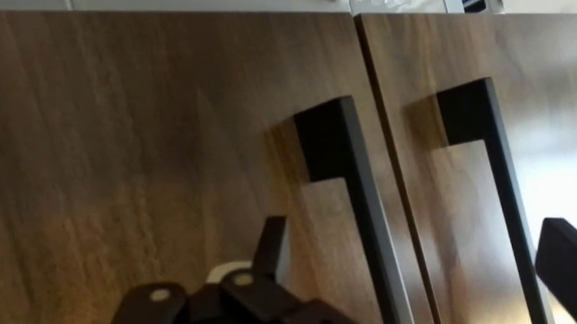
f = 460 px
Prompt: the depth at the black handle located at (x=370, y=221)? Use a full sentence.
Response: The camera sees the black handle located at (x=370, y=221) at a depth of 19.2 cm.

Prompt: i need the depth for the spot at pixel (x=287, y=121)
Use a full sentence.
Response: Measured from the camera, the spot at pixel (x=287, y=121) is 21.6 cm away.

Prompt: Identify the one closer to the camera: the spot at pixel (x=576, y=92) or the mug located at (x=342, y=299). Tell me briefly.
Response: I don't see the mug anywhere in the frame.

Prompt: Are the camera and the spot at pixel (x=482, y=174) separated by more than 70 cm?
Response: Nope.

